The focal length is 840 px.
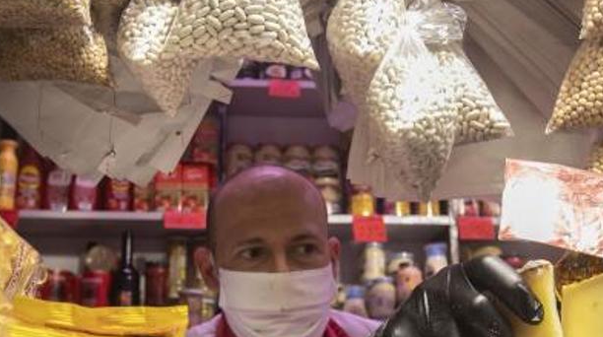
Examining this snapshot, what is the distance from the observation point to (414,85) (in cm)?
122

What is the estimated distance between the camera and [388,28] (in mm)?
1269

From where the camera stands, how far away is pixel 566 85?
1.30 m

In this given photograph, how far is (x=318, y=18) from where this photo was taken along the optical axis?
4.96 ft

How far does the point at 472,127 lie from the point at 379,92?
0.15 m

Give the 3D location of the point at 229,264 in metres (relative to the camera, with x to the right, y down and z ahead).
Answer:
(-0.18, 0.23, 2.03)

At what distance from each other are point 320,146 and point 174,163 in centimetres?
201

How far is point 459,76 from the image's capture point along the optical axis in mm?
1278

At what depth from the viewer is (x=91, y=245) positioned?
349 cm

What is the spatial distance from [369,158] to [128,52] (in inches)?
17.8

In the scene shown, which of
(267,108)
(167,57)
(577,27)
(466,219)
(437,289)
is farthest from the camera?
(267,108)

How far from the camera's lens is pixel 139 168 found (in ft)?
5.44

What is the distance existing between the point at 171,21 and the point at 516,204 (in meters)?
0.63

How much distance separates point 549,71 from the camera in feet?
4.97

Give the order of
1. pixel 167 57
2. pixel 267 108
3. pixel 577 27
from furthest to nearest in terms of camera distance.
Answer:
pixel 267 108
pixel 577 27
pixel 167 57

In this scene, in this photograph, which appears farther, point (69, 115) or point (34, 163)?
point (34, 163)

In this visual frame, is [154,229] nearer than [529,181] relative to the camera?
No

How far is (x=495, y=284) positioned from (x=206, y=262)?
154cm

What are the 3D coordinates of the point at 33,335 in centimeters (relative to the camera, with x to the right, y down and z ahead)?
(-30, 19, 95)

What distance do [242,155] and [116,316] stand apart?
2.61m

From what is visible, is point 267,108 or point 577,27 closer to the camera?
point 577,27

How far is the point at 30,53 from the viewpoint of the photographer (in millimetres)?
1323

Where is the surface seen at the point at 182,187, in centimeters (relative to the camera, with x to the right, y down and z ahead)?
(-47, 8, 331)
